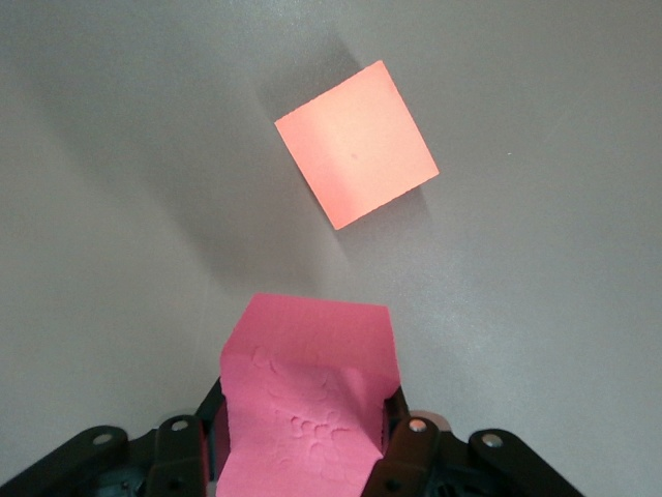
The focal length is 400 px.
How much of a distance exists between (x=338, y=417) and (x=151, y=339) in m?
0.200

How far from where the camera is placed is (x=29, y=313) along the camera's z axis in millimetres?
278

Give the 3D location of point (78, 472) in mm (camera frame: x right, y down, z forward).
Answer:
(-61, 52, 94)

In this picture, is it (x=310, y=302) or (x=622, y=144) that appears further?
(x=622, y=144)

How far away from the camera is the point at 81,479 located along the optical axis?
0.309 feet

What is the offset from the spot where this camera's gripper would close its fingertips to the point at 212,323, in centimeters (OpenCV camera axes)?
(-7.5, -1.3, 11.6)

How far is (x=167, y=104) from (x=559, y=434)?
36.5cm

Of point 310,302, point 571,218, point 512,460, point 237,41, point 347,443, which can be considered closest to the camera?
point 512,460

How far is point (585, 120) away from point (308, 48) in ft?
0.586

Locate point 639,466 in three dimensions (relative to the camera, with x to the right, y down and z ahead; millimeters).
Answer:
(240, 168, 314)

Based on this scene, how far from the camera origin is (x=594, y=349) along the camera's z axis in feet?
0.947

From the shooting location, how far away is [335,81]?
0.243 m

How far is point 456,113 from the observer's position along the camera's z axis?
0.815ft

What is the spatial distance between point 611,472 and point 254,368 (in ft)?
1.102

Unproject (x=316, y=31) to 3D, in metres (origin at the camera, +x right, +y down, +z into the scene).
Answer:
(-0.011, -0.131, 0.237)

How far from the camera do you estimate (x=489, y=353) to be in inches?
11.36

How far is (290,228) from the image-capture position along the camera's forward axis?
0.264m

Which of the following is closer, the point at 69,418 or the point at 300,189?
the point at 300,189

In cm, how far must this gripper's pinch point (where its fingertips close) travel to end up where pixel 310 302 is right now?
4.2

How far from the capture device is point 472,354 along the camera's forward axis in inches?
11.36

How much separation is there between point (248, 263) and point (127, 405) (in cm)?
14.6

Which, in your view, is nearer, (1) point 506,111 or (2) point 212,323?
(1) point 506,111

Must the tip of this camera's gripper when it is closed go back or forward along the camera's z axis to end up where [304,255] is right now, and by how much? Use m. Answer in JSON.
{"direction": "forward", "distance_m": 0.104}

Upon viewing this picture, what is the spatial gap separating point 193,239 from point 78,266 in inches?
3.26

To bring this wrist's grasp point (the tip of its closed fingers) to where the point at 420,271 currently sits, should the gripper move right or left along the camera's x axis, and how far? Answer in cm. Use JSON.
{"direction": "right", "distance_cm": 6.9}

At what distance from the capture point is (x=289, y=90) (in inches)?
9.62

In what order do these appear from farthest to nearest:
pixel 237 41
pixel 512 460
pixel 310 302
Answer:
pixel 237 41 → pixel 310 302 → pixel 512 460
